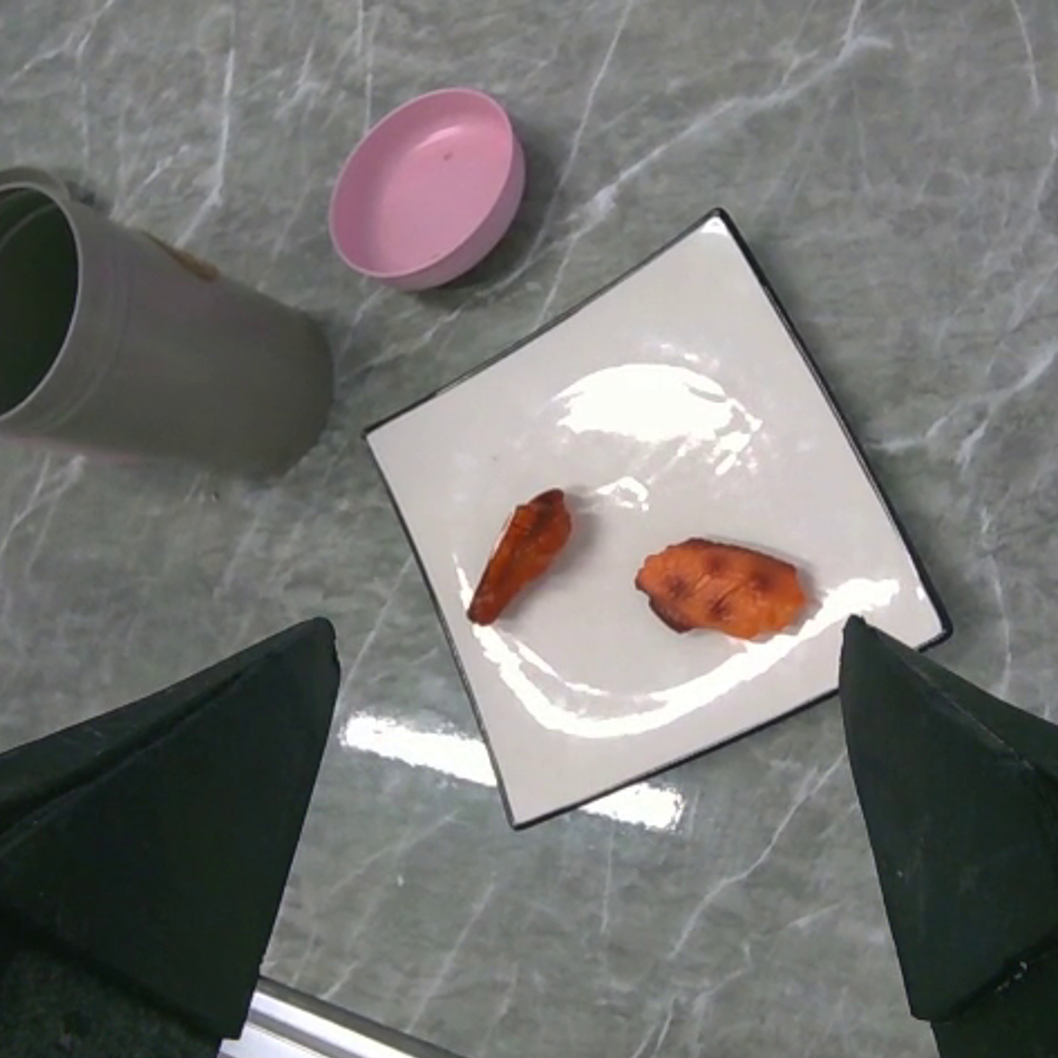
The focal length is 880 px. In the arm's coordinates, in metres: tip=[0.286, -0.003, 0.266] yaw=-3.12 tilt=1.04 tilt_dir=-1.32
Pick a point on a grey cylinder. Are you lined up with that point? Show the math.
Grey cylinder: at (77, 334)
Where the gripper would land if lowered vertically: (815, 638)
Error right in the picture ≈ -0.266 m
Error up in the picture ≈ 0.122 m
Picture right, in the arm's axes = (cos(yaw), sin(yaw)) = (cos(-3.12), sin(-3.12)) = (-1.000, -0.022)
Picture up, in the arm's axes = (-sin(yaw), cos(yaw)) = (0.022, -1.000)
Move = error right · picture right + error up · picture up = -0.266 · (-1.000, -0.022) + 0.122 · (0.022, -1.000) = (0.269, -0.116) m
Goal = tip + move = (0.286, -0.003) + (0.269, -0.116) = (0.555, -0.119) m
Distance to move = √(0.269² + (-0.116)²) = 0.293 m
Lined up (within 0.02 m)? 0.293 ≥ 0.02, so no
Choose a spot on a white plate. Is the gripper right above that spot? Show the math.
White plate: at (669, 401)
Where the gripper would land if lowered vertically: (815, 638)
Error right in the picture ≈ -0.064 m
Error up in the picture ≈ 0.109 m
Picture right, in the arm's axes = (cos(yaw), sin(yaw)) = (cos(-3.12), sin(-3.12)) = (-1.000, -0.022)
Picture up, in the arm's axes = (-sin(yaw), cos(yaw)) = (0.022, -1.000)
Move = error right · picture right + error up · picture up = -0.064 · (-1.000, -0.022) + 0.109 · (0.022, -1.000) = (0.066, -0.108) m
Goal = tip + move = (0.286, -0.003) + (0.066, -0.108) = (0.352, -0.111) m
Distance to move = √(0.066² + (-0.108)²) = 0.127 m
Lined up (within 0.02 m)? 0.127 ≥ 0.02, so no
